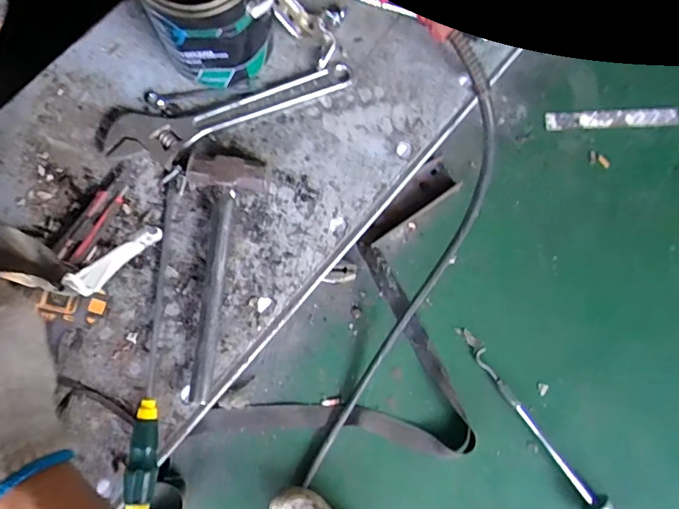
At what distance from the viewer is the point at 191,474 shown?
1.08 meters

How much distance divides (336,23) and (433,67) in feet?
0.53

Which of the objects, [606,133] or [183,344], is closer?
[183,344]

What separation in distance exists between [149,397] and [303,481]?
0.62 metres

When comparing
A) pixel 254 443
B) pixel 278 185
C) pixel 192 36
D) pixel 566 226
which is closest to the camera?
pixel 192 36

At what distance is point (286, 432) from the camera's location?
112.5 cm

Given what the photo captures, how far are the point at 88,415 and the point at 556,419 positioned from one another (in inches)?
45.79

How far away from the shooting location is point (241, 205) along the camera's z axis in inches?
26.18

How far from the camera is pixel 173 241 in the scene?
2.142 ft

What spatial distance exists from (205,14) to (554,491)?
3.973 feet

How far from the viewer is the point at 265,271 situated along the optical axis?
2.128ft

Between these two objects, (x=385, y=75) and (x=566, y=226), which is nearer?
(x=385, y=75)

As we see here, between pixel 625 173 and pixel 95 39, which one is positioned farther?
pixel 625 173

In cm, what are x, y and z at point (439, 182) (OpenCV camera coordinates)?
(26.4, -18.9, 126.5)

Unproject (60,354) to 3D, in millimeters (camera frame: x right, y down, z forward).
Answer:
(-351, 126, 601)

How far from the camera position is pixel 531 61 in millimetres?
1407

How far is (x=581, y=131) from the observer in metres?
1.38

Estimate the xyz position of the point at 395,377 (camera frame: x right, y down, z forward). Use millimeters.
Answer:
(135, 299, 1160)

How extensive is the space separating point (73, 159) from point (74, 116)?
0.228ft

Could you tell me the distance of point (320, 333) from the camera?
3.869ft

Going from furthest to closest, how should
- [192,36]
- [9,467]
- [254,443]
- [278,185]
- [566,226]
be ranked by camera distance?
[566,226], [254,443], [278,185], [192,36], [9,467]

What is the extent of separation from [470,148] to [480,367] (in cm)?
55.8

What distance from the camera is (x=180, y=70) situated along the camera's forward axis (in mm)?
705
